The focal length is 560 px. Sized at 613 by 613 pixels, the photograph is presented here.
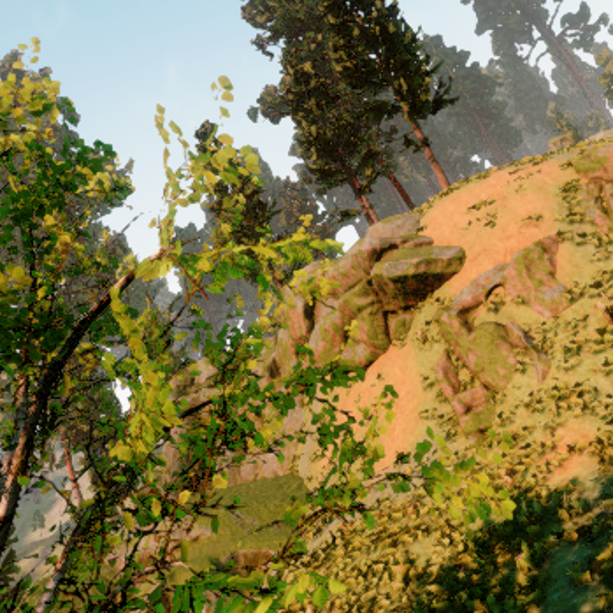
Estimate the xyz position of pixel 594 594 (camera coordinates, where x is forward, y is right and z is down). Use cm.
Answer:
(985, 466, 453)

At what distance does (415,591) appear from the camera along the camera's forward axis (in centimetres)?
1248

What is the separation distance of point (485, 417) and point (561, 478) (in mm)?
3326

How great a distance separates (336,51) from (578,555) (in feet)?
80.8

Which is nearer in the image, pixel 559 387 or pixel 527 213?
pixel 559 387

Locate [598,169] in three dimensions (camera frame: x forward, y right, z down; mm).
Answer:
(18028, 9706, -4620)

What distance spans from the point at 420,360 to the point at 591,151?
359 inches

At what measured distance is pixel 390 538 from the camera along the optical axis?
1485 cm

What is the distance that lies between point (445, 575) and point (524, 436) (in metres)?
4.43

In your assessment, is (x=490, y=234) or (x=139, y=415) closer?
(x=139, y=415)

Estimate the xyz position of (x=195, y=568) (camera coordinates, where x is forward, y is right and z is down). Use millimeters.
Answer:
(18699, -3355, 7758)

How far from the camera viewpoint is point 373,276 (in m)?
20.3

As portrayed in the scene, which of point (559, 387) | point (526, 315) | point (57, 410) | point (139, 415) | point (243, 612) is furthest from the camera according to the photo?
point (526, 315)

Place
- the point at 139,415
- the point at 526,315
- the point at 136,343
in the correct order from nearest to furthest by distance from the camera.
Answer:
the point at 136,343 < the point at 139,415 < the point at 526,315

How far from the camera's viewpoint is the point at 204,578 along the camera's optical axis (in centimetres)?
409

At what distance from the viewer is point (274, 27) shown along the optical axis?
2079 inches

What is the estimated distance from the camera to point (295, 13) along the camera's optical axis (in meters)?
51.5

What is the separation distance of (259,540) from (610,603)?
12113 millimetres

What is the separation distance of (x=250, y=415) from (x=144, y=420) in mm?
28705

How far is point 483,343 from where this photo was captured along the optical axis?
17066mm

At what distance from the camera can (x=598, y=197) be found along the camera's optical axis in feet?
57.9

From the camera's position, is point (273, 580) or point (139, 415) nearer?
point (139, 415)

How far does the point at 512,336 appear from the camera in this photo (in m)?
16.8
